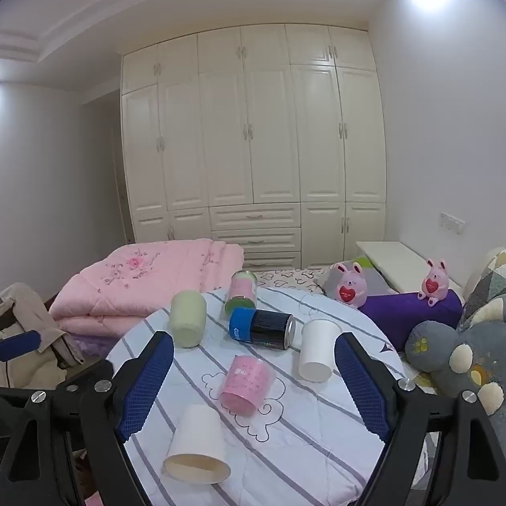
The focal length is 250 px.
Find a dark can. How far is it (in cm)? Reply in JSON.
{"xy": [253, 326], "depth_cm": 42.9}
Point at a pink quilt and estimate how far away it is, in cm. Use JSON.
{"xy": [103, 301], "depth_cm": 94.8}
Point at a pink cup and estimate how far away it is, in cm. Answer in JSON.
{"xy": [251, 377], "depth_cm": 31.0}
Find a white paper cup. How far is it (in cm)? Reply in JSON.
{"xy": [204, 455], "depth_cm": 18.7}
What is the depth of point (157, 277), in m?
1.162
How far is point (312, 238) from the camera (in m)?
2.123
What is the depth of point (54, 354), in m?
0.700
